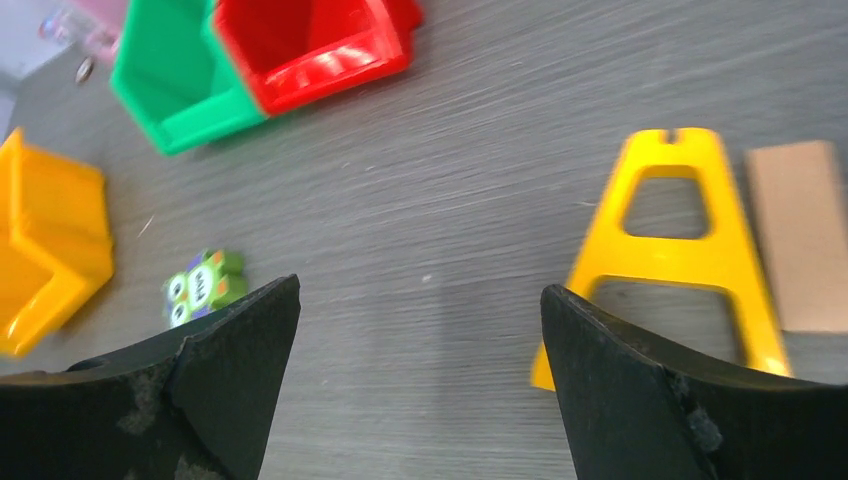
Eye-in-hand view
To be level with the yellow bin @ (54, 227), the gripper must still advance 16.5 cm.
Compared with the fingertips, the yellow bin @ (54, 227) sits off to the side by 32.4 cm left.
